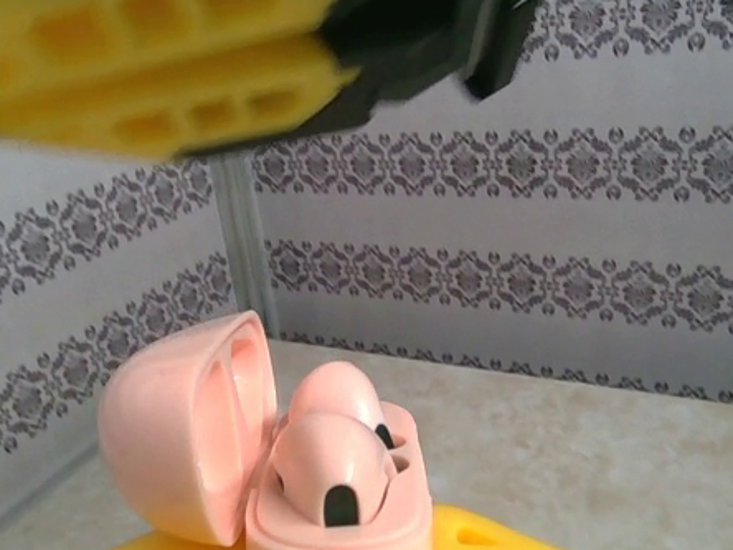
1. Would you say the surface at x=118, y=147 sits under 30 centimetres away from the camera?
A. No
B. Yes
B
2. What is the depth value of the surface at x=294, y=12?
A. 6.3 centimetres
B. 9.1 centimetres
B
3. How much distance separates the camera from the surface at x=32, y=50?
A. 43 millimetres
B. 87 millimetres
B
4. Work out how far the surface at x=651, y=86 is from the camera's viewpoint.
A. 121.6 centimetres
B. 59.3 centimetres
B
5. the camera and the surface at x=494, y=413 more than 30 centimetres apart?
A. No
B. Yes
B
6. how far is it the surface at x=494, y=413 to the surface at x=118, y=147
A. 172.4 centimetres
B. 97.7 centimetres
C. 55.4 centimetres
C
